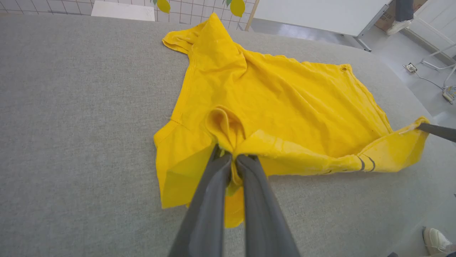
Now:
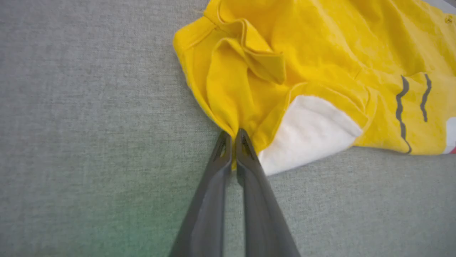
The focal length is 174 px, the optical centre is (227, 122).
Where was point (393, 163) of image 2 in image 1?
[299, 182]
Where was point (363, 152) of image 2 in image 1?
[277, 179]
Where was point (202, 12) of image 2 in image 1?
[170, 118]
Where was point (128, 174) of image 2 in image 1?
[139, 219]
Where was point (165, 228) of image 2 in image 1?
[163, 246]
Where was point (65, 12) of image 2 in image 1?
[92, 134]
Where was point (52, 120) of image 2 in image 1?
[95, 197]
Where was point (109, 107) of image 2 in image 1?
[125, 184]
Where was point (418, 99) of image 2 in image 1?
[312, 137]
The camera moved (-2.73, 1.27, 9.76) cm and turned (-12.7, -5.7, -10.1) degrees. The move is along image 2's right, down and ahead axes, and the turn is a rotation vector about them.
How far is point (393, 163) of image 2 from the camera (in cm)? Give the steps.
Same point in image 1: (299, 182)
Lens distortion: too large to triangulate
Depth ≈ 13.6 cm
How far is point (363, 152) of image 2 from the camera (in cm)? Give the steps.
Same point in image 1: (277, 179)
Lens distortion: small
With the camera's turn undone = (277, 179) rotated by (12.7, 5.7, 10.1) degrees = (286, 149)
Parallax in x = 286 − 363 = -77 px
Pixels from centre = 286 − 227 = 59 px
Depth = (focal length × move right − pixels from centre × move ahead) ÷ parallax = (174 × (-2.73) − 59 × 9.76) ÷ (-77) = (-475.02 − 575.84) ÷ (-77) = -1050.86 ÷ (-77) = 13.6 cm
